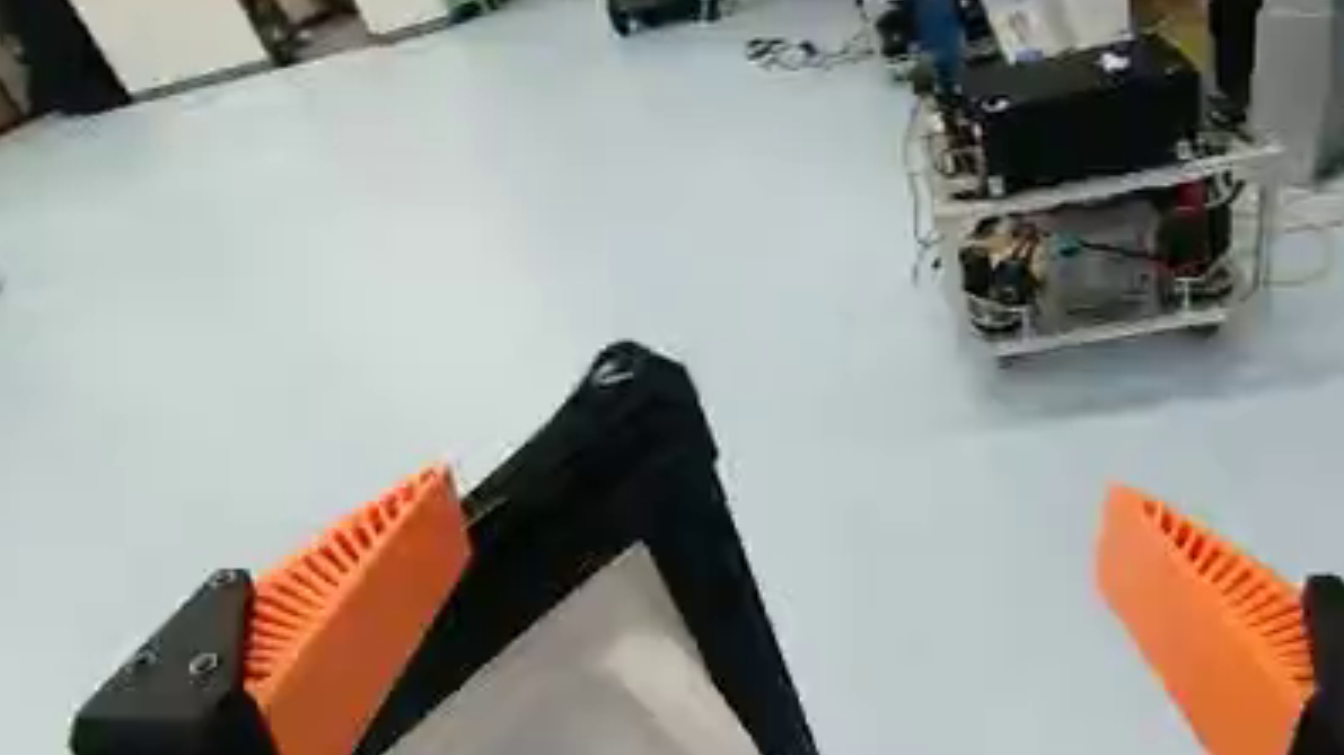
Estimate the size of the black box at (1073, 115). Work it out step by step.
True size: about 34.0 cm
Edges: (966, 134), (1199, 94)
Apparent size = sqrt((1199 - 966)^2 + (134 - 94)^2) = 236 px
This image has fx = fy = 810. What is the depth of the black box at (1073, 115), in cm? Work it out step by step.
Depth = focal length * true size / apparent size = 810 * 34.0 / 236 = 116.7 cm
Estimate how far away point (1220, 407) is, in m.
1.287
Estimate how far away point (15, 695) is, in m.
1.356
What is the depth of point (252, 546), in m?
1.548
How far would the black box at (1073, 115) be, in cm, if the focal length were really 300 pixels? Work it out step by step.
Depth = focal length * true size / apparent size = 300 * 34.0 / 236 = 43.2 cm
